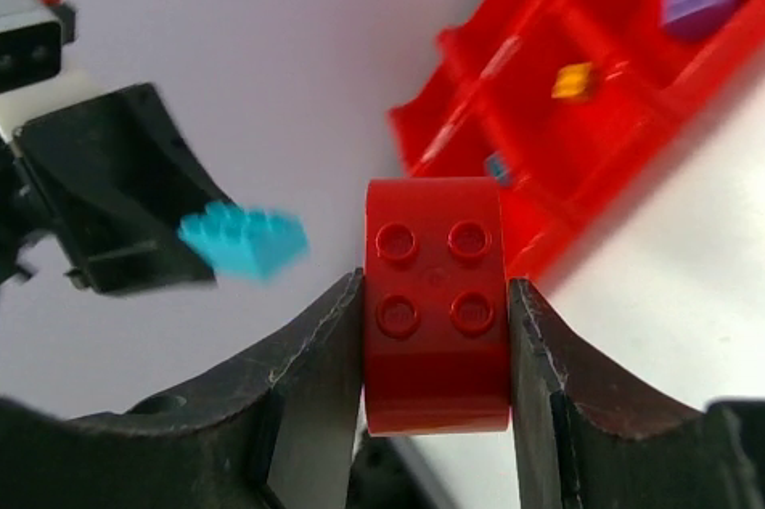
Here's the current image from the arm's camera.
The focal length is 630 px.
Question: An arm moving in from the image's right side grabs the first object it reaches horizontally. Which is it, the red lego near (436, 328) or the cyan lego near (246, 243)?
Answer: The red lego

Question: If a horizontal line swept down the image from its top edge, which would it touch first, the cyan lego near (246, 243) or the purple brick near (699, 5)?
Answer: The purple brick

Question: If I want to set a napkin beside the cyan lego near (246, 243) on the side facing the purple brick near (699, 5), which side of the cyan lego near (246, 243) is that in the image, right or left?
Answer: Right

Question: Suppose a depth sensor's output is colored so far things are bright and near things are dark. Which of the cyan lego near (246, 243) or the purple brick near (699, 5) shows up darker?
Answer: The cyan lego

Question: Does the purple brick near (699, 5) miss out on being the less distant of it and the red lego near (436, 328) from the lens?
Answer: Yes

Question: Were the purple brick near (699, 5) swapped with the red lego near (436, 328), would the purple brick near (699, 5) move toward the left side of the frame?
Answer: Yes

